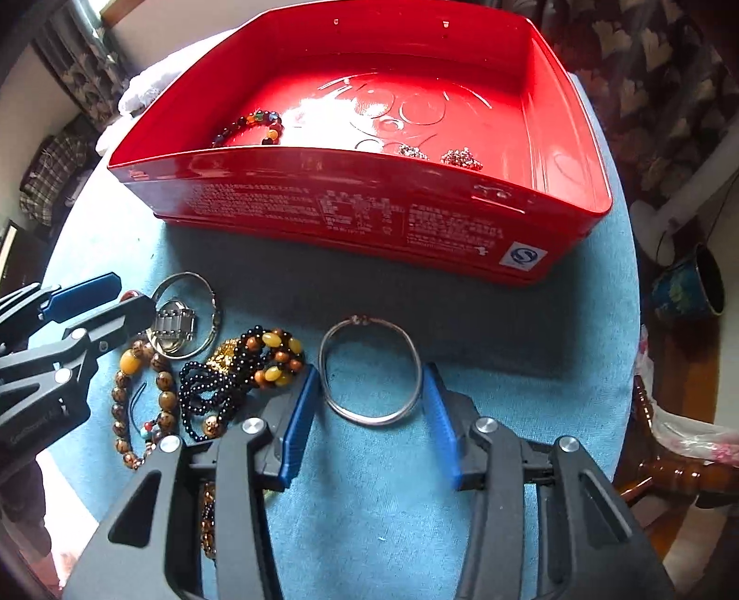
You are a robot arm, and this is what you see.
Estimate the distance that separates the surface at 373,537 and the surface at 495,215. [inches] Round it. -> around 6 inches
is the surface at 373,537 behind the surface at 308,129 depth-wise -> nope
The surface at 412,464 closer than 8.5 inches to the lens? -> yep
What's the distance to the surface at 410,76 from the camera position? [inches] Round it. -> around 7 inches
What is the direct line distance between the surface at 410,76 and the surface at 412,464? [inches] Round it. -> around 11 inches
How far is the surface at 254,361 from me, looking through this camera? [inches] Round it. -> around 5 inches
